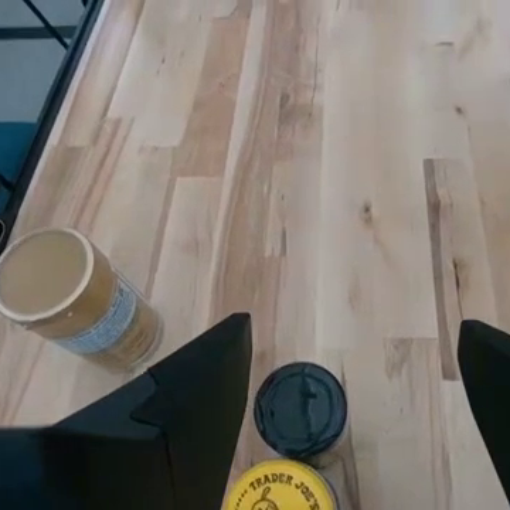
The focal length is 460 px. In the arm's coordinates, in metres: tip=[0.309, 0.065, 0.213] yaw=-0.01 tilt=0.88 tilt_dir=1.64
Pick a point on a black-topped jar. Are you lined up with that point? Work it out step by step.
Black-topped jar: pixel (302, 401)
Going straight down, the gripper lands at: (361, 452)
Offset right in the picture: about -0.027 m
Offset up in the picture: about 0.010 m
Picture right, in the arm's axes = (cos(yaw), sin(yaw)) = (cos(-0.01), sin(-0.01)) = (1.000, -0.010)
Picture up, in the arm's axes = (-sin(yaw), cos(yaw)) = (0.010, 1.000)
Move = offset right * picture right + offset up * picture up = -0.027 * (1.000, -0.010) + 0.010 * (0.010, 1.000) = (-0.027, 0.010) m
Target = tip + move = (0.309, 0.065) + (-0.027, 0.010) = (0.282, 0.075) m
Length of the move = sqrt((-0.027)^2 + 0.010^2) = 0.029 m
Lined up (within 0.02 m)? 0.029 >= 0.02, so no
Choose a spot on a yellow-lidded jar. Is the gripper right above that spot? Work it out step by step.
Yellow-lidded jar: pixel (279, 486)
Going straight down, the gripper lands at: (361, 452)
Offset right in the picture: about -0.037 m
Offset up in the picture: about -0.026 m
Picture right, in the arm's axes = (cos(yaw), sin(yaw)) = (cos(-0.01), sin(-0.01)) = (1.000, -0.010)
Picture up, in the arm's axes = (-sin(yaw), cos(yaw)) = (0.010, 1.000)
Move = offset right * picture right + offset up * picture up = -0.037 * (1.000, -0.010) + (-0.026) * (0.010, 1.000) = (-0.037, -0.026) m
Target = tip + move = (0.309, 0.065) + (-0.037, -0.026) = (0.272, 0.039) m
Length of the move = sqrt((-0.037)^2 + (-0.026)^2) = 0.045 m
Lined up (within 0.02 m)? 0.045 >= 0.02, so no
